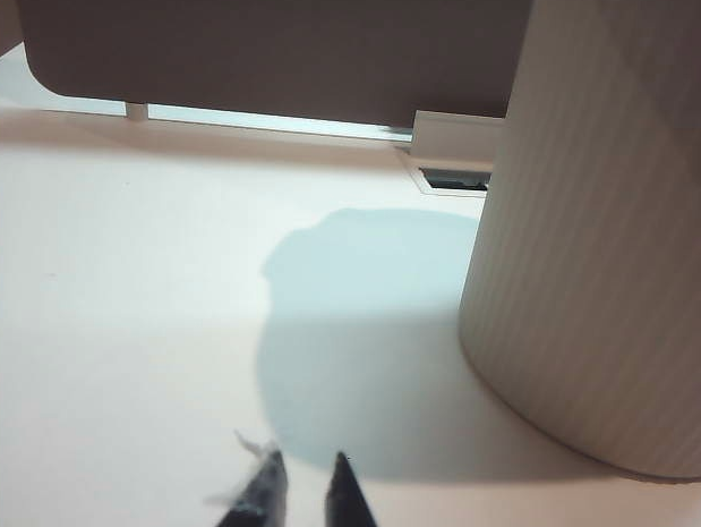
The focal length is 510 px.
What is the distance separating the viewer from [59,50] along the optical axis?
21.26 inches

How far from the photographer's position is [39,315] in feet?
1.026

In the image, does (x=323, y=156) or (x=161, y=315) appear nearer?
(x=161, y=315)

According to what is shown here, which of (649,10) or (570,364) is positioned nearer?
(649,10)

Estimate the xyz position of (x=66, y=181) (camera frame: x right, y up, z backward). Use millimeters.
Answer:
(-249, 71, -457)

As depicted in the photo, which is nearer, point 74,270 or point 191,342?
point 191,342

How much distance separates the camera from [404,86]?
618mm

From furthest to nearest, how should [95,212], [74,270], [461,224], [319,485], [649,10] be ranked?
[461,224] > [95,212] > [74,270] > [319,485] > [649,10]

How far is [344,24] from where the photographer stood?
570 mm

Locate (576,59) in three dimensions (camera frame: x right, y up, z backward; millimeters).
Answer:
(87, 79, -199)

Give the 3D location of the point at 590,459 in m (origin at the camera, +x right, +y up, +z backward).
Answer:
(0.130, -0.106, -0.277)

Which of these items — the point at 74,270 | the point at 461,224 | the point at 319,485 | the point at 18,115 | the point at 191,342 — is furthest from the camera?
the point at 18,115

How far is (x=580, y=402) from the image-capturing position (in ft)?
0.846

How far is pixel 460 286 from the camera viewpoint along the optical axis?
40.3 cm

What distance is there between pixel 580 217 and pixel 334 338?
0.171 metres

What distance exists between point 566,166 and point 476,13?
44.5 centimetres

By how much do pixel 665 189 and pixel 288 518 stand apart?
0.669ft

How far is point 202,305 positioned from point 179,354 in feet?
0.152

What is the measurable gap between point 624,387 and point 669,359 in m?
0.027

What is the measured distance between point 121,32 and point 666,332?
22.07 inches

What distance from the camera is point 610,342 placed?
231 mm

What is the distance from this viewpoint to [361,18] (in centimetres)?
57.0

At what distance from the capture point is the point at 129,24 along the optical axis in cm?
53.7
